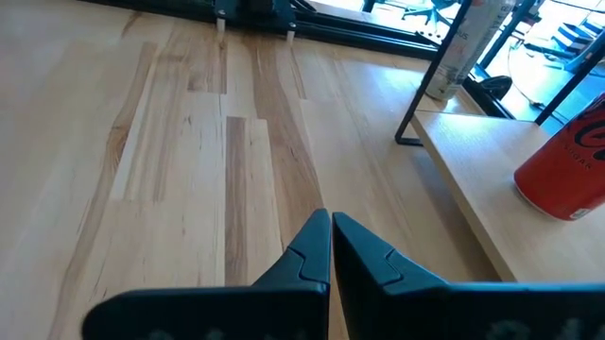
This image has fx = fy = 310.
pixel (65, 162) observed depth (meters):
0.247
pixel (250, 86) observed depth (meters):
0.384
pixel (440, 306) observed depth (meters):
0.038
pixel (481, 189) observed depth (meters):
0.288
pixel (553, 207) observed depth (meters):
0.275
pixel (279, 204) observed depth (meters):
0.273
